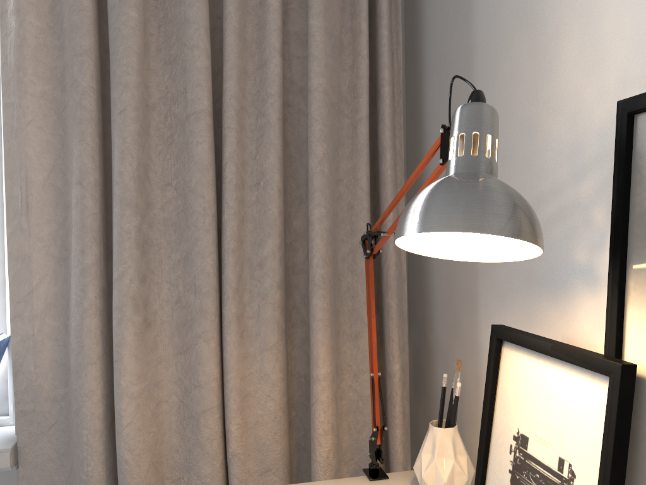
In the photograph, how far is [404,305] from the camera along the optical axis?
1.24 m

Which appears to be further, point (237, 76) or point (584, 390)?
point (237, 76)

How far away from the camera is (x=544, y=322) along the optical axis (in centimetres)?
85

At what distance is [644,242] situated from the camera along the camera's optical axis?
0.59 m

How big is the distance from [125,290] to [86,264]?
0.32ft

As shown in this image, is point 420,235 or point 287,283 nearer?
point 420,235

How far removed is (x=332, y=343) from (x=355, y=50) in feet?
2.13

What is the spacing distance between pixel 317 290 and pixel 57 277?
531 millimetres

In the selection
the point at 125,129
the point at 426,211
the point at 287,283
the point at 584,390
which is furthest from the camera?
the point at 287,283

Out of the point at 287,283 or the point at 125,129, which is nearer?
the point at 125,129

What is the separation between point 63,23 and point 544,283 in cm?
104

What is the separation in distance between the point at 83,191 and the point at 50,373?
38 centimetres

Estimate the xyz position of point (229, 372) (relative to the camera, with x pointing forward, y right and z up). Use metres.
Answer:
(1.15, -0.19, -0.27)

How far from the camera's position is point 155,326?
115cm

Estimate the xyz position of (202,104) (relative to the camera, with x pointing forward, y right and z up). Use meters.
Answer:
(1.15, -0.25, 0.28)

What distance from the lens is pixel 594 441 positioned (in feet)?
2.00

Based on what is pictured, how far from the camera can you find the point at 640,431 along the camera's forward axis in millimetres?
580

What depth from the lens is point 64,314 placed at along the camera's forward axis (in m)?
1.14

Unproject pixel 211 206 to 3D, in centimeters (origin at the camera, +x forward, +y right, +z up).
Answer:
(116, -23, 7)

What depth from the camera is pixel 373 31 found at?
1295 millimetres

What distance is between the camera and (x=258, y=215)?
1.20 metres

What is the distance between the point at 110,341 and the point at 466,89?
2.89 ft

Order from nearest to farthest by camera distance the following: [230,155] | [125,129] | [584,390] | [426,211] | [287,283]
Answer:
[426,211], [584,390], [125,129], [230,155], [287,283]
